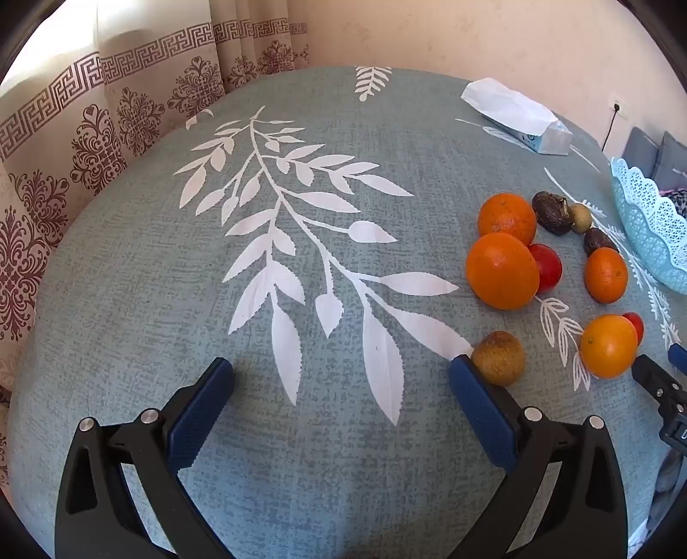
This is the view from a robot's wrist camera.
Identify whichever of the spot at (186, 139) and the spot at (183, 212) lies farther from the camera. The spot at (186, 139), it's more distant.
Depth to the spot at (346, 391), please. Roughly 10.4 centimetres.
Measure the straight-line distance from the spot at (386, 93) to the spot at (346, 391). Looks like 39.6 centimetres.
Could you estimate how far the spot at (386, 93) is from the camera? About 31.6 centimetres.
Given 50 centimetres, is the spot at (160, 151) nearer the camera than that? Yep
